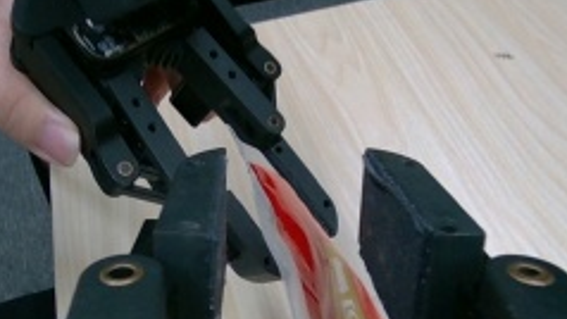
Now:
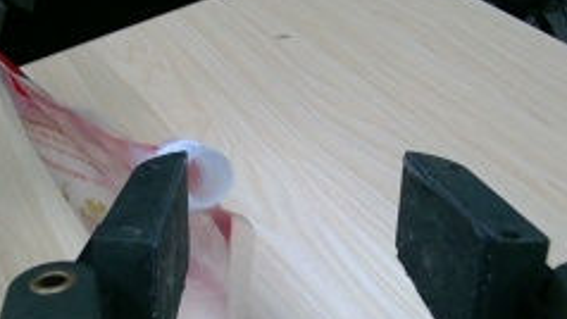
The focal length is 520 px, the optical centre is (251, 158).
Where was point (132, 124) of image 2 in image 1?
[315, 130]
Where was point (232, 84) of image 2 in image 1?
[436, 105]
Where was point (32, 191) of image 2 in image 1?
hidden
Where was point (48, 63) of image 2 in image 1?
hidden
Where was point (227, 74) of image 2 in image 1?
[431, 91]
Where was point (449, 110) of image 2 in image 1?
out of view
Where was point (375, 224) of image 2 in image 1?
out of view
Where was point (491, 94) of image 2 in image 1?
out of view
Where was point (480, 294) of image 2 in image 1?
on the gripper
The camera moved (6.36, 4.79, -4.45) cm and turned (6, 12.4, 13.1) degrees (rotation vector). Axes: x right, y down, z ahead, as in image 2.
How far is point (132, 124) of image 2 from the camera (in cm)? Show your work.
Same point in image 1: (315, 130)
Lens distortion: small
Corrected for the turn = (315, 130) rotated by (-6, -12.4, -13.1) degrees = (201, 183)
Disparity in x = 201 - 132 = 69 px
Pixels from centre = 201 - 251 = -50 px
Depth = (focal length * move right - pixels from centre * move ahead) / disparity = (520 * 6.36 - (-50) * (-4.45)) / 69 = (3307.2 - 222.5) / 69 = 3084.7 / 69 = 44.7 cm
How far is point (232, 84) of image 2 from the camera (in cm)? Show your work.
Same point in image 1: (436, 105)
Lens distortion: small
Corrected for the turn = (436, 105) rotated by (-6, -12.4, -13.1) degrees = (307, 135)
Disparity in x = 307 - 232 = 75 px
Pixels from centre = 307 - 251 = 56 px
Depth = (focal length * move right - pixels from centre * move ahead) / disparity = (520 * 6.36 - 56 * (-4.45)) / 75 = (3307.2 - (-249.2)) / 75 = 3556.4 / 75 = 47.4 cm
